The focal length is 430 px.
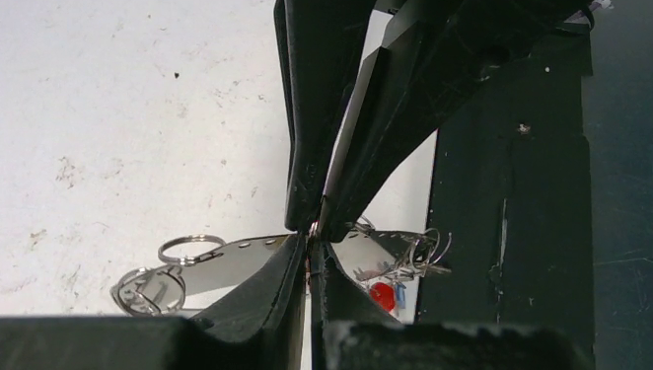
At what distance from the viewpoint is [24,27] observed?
51.0cm

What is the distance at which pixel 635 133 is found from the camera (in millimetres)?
382

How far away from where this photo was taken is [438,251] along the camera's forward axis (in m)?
0.354

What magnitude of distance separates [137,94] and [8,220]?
6.87 inches

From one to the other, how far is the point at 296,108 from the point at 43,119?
0.455 m

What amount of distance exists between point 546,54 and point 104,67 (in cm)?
46.6

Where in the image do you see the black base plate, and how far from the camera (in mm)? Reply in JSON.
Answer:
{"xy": [521, 200], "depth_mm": 364}

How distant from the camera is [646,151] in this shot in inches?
14.74

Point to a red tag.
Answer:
(383, 296)

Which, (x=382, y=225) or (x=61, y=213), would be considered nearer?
(x=382, y=225)

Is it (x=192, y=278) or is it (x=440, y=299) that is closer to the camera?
(x=192, y=278)

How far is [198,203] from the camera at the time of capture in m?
0.394

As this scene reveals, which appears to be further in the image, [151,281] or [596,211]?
[596,211]

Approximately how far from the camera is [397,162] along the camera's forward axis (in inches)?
4.60

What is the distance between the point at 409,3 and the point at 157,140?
0.369 metres

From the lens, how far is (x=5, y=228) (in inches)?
15.80

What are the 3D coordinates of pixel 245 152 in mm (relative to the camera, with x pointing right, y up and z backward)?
(-78, 31, -412)

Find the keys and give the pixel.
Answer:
(402,255)

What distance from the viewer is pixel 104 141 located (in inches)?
16.99

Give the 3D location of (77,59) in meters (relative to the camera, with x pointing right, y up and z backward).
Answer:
(-0.282, 0.141, -0.481)
